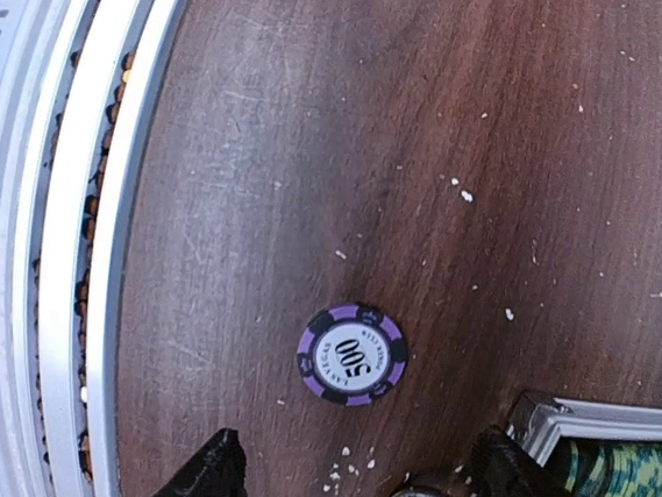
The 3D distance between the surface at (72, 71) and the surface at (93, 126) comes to 3.2 centimetres.
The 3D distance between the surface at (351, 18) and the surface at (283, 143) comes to 5.6 centimetres.
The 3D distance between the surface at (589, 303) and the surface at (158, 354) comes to 18.3 centimetres.
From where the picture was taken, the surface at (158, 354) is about 14.9 centimetres away.
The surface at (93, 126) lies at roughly 13.9 centimetres from the camera.
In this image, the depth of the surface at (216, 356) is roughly 14.8 centimetres.
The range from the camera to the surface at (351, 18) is 13.2 centimetres.
